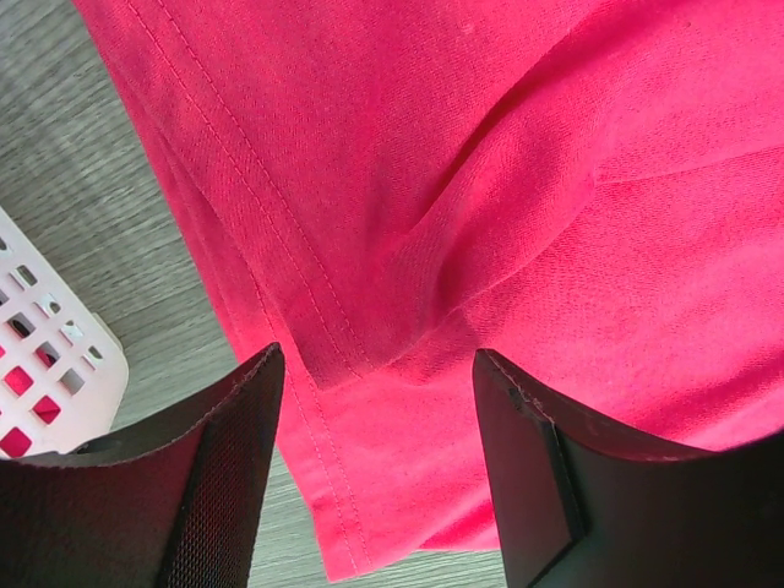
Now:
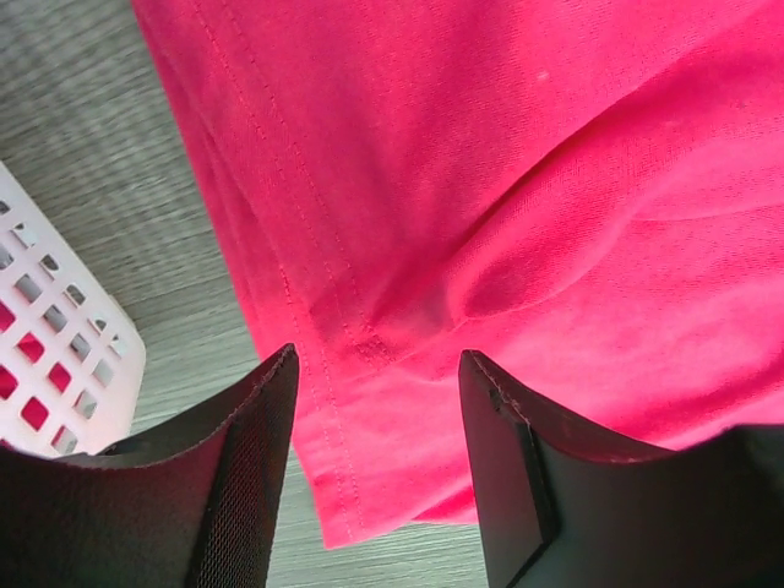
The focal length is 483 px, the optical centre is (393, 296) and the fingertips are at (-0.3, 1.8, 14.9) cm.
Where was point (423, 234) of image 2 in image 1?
[382, 217]
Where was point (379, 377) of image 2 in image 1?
[365, 384]
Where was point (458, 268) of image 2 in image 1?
[424, 248]
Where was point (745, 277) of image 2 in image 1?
[742, 239]
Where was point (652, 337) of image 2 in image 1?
[650, 318]
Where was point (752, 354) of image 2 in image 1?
[770, 330]
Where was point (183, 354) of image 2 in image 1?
[169, 371]
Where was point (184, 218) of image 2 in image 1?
[155, 228]
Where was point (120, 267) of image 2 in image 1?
[101, 283]
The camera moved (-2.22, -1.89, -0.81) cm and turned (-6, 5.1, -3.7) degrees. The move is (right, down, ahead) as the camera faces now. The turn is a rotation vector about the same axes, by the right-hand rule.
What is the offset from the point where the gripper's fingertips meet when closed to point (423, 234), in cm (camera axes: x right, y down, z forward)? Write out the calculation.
Same point in image 1: (382, 217)
Lens distortion: small
Corrected for the turn = (382, 217) rotated by (6, -5.1, 3.7) degrees = (345, 161)
Parallax in x = 345 - 423 = -78 px
Pixels from centre = 345 - 393 = -48 px
Depth = (focal length × move right - pixels from centre × move ahead) / parallax = (483 × (-2.22) - (-48) × (-0.81)) / (-78) = (-1072.26 - 38.88) / (-78) = -1111.14 / (-78) = 14.2 cm
Right of the camera = (x - centre x) × depth / focal length = (423 - 393) × 14.2 / 483 = 0.9 cm
Down from the camera = (y - centre y) × depth / focal length = (234 - 296) × 14.2 / 483 = -1.8 cm
From the fingertips = (right, down, depth) - fingertips = (0.9, -1.8, 14.2) - (-0.3, 1.8, 14.9) = (1.2, -3.6, -0.7) cm
If I closed now, would that point be between the fingertips? no
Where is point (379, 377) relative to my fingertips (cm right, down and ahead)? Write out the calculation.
Same point in image 1: (365, 384)
Lens distortion: small
Corrected for the turn = (365, 384) rotated by (6, -5.1, 3.7) degrees = (318, 330)
Parallax in x = 318 - 379 = -61 px
Pixels from centre = 318 - 393 = -75 px
Depth = (focal length × move right - pixels from centre × move ahead) / parallax = (483 × (-2.22) - (-75) × (-0.81)) / (-61) = (-1072.26 - 60.75) / (-61) = -1133.01 / (-61) = 18.6 cm
Right of the camera = (x - centre x) × depth / focal length = (379 - 393) × 18.6 / 483 = -0.5 cm
Down from the camera = (y - centre y) × depth / focal length = (377 - 296) × 18.6 / 483 = 3.1 cm
From the fingertips = (right, down, depth) - fingertips = (-0.5, 3.1, 18.6) - (-0.3, 1.8, 14.9) = (-0.2, 1.3, 3.7) cm
If I closed now, would that point be between the fingertips? no
